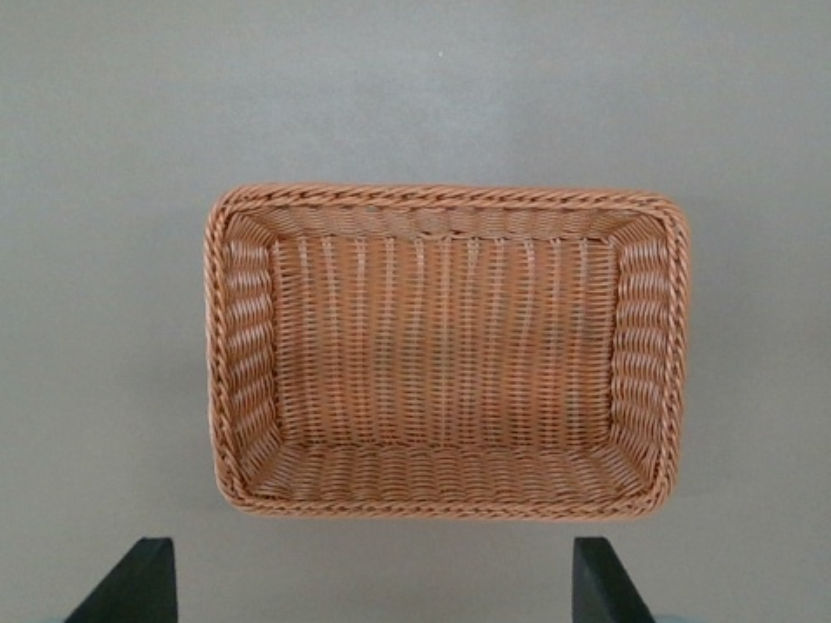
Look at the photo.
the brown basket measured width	24 cm
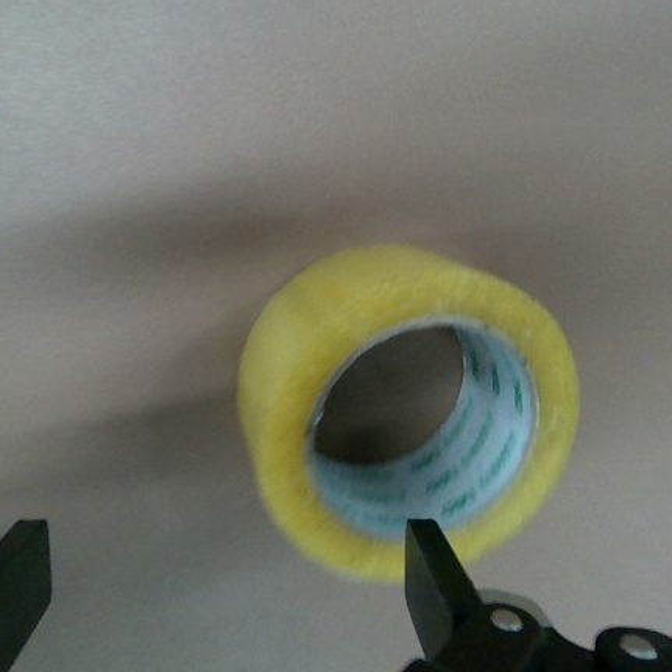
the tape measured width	11 cm
